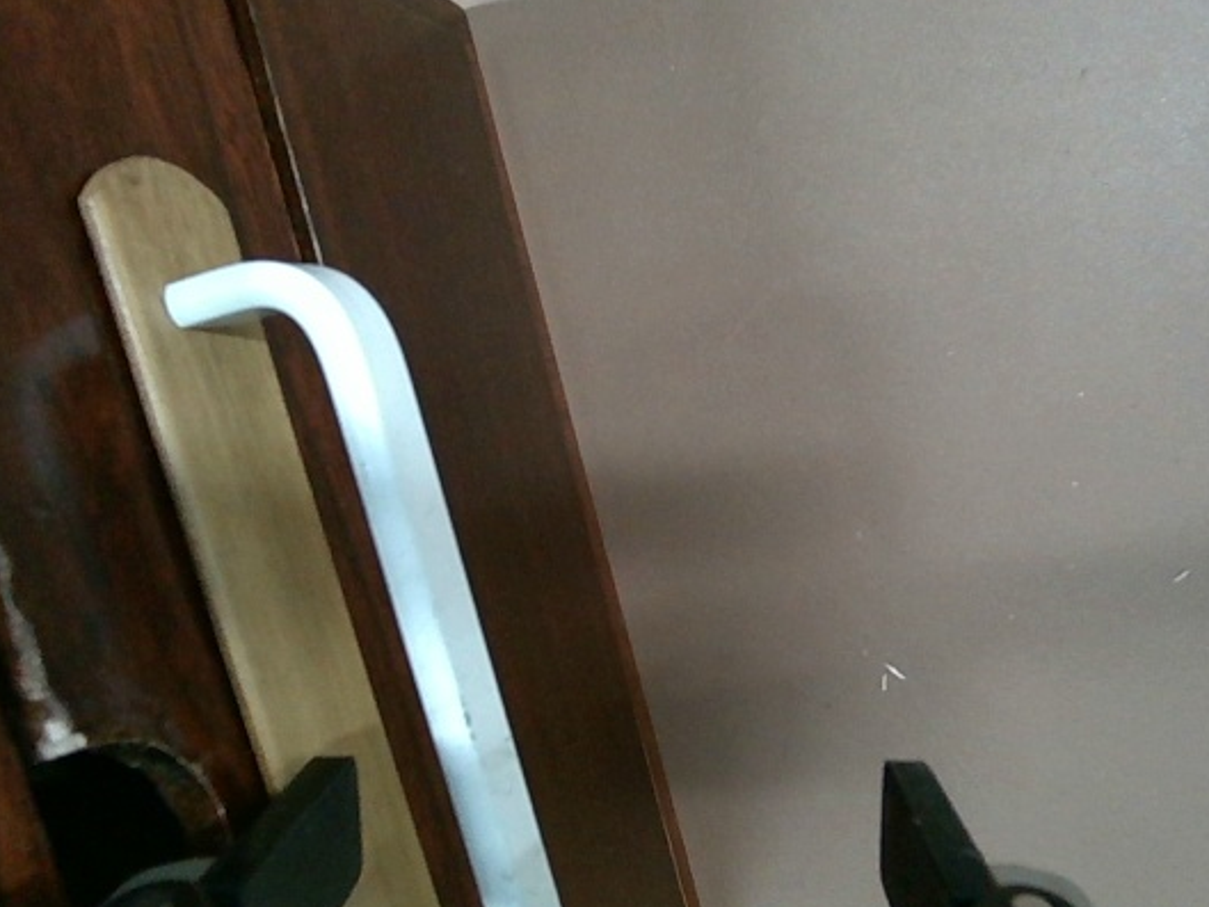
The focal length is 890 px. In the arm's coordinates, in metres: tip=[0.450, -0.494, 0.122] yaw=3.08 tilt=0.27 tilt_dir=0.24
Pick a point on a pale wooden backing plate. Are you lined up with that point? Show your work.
Pale wooden backing plate: pixel (158, 229)
Where the gripper would land: (751, 592)
Error right in the image: about -0.068 m
Error up in the image: about 0.105 m
Image right, in the arm's axes = (cos(yaw), sin(yaw)) = (cos(3.08), sin(3.08)) = (-0.998, 0.062)
Image up, in the arm's axes = (-sin(yaw), cos(yaw)) = (-0.062, -0.998)
Move = error right * image right + error up * image up = -0.068 * (-0.998, 0.062) + 0.105 * (-0.062, -0.998) = (0.061, -0.109) m
Target = tip + move = (0.450, -0.494) + (0.061, -0.109) = (0.511, -0.603) m
Distance to move = sqrt(0.061^2 + (-0.109)^2) = 0.125 m
Lined up (within 0.02 m)? 0.125 >= 0.02, so no
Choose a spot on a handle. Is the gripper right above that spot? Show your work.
Handle: pixel (341, 320)
Where the gripper would land: (751, 592)
Error right in the image: about -0.035 m
Error up in the image: about 0.090 m
Image right, in the arm's axes = (cos(yaw), sin(yaw)) = (cos(3.08), sin(3.08)) = (-0.998, 0.062)
Image up, in the arm's axes = (-sin(yaw), cos(yaw)) = (-0.062, -0.998)
Move = error right * image right + error up * image up = -0.035 * (-0.998, 0.062) + 0.090 * (-0.062, -0.998) = (0.029, -0.092) m
Target = tip + move = (0.450, -0.494) + (0.029, -0.092) = (0.479, -0.586) m
Distance to move = sqrt(0.029^2 + (-0.092)^2) = 0.096 m
Lined up (within 0.02 m)? 0.096 >= 0.02, so no
